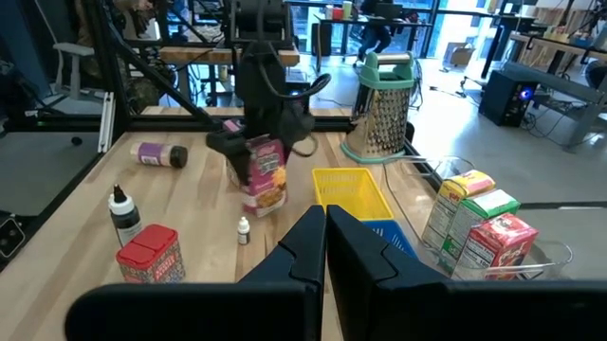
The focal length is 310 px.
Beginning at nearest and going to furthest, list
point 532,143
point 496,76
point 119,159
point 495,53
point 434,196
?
point 434,196 → point 119,159 → point 532,143 → point 496,76 → point 495,53

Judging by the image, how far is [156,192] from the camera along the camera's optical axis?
58.9 cm

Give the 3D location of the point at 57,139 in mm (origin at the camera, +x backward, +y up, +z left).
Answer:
(-2417, 244, 1936)

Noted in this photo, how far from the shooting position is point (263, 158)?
1.594 feet

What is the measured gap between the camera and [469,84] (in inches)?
156.27

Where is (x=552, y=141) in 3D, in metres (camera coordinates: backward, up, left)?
(-2.912, 0.276, -2.397)

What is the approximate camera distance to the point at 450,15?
175.58 inches

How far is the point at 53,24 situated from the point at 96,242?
311.4cm

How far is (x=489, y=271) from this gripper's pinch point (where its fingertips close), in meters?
0.33

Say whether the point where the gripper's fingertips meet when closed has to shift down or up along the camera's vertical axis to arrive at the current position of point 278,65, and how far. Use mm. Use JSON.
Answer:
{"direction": "up", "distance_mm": 143}

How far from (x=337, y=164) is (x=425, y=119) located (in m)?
2.80

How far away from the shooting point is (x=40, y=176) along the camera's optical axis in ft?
6.48

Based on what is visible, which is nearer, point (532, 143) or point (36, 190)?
point (36, 190)

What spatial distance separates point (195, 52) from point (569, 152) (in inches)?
126.59

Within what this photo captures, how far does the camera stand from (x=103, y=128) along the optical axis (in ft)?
2.36

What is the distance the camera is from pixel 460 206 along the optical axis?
39.3cm

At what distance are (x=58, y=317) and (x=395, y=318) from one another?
468mm

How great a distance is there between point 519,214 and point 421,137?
107.4 cm

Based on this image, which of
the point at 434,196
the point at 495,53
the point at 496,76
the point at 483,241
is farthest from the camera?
the point at 495,53

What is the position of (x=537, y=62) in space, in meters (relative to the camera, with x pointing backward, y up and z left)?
(-3.131, 1.115, -2.421)

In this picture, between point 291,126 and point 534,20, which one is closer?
point 291,126

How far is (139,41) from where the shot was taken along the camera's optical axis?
5.510 feet

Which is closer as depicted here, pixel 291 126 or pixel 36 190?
pixel 291 126

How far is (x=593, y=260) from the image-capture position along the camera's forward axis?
1638 mm

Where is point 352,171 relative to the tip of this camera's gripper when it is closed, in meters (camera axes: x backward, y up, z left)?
(-0.486, 0.016, -0.087)

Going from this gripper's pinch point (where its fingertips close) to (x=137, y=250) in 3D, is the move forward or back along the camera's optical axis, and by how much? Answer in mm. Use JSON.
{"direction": "forward", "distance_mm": 254}

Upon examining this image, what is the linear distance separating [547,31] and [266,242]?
385.6 centimetres
